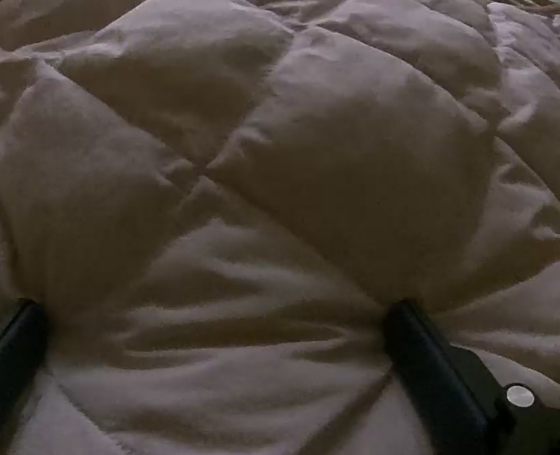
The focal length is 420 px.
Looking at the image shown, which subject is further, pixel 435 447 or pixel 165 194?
pixel 165 194

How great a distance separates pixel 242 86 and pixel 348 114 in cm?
3.1

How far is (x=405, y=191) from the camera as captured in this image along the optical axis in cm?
11.1

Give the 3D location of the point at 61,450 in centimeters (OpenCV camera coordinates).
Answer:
(-4.4, 4.9, 7.1)

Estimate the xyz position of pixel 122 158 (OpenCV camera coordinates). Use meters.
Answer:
(-0.041, -0.018, 0.103)

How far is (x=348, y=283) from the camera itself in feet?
0.345

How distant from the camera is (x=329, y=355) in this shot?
9.7 centimetres

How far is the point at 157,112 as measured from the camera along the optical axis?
0.364 ft

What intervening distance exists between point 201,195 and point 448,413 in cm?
7.8

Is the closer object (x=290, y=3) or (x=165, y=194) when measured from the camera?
(x=165, y=194)

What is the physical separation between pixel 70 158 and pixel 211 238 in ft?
0.148

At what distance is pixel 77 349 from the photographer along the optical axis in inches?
3.59

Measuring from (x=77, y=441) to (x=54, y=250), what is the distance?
4.9 centimetres

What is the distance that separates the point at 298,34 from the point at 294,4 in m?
0.025

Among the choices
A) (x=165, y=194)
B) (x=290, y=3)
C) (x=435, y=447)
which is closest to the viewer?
(x=435, y=447)

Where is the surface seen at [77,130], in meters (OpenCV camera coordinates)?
(-0.056, -0.027, 0.105)

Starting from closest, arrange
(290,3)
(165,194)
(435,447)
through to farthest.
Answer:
(435,447) < (165,194) < (290,3)

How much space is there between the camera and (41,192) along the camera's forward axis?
99 mm

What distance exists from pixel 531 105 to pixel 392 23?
0.061 m

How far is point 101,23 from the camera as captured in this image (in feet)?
0.441

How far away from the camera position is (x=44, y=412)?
77 mm

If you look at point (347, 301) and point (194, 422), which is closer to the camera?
point (194, 422)

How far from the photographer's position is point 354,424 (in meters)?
0.088
